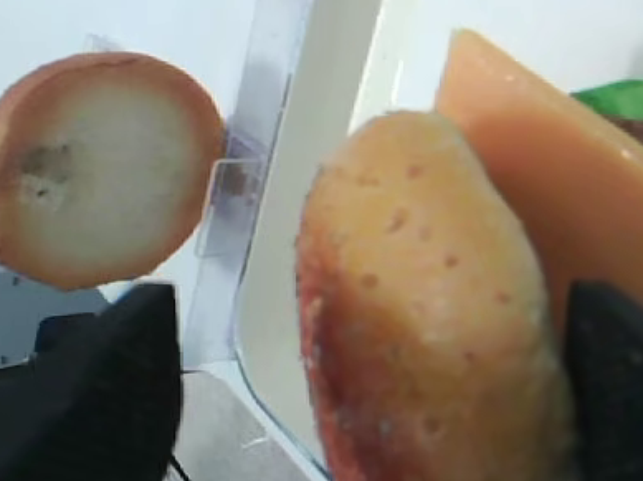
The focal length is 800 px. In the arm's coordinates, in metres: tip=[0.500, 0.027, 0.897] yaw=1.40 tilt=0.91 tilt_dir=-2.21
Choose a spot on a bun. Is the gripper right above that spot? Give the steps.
Bun: pixel (428, 409)
Where the gripper would land: (370, 333)
Offset right in the image ≈ 0.017 m
Offset up in the image ≈ -0.006 m
Image right, in the arm's axes = (cos(yaw), sin(yaw)) = (cos(1.40), sin(1.40)) = (0.170, 0.985)
Image up, in the arm's axes = (-sin(yaw), cos(yaw)) = (-0.985, 0.170)
Move = offset right × image right + offset up × image up = 0.017 × (0.170, 0.985) + (-0.006) × (-0.985, 0.170) = (0.009, 0.016) m
New position = tip + move = (0.500, 0.027) + (0.009, 0.016) = (0.509, 0.043) m
Distance to move = √(0.009² + 0.016²) = 0.018 m
Lined up (within 0.02 m)? 0.018 < 0.02, so yes
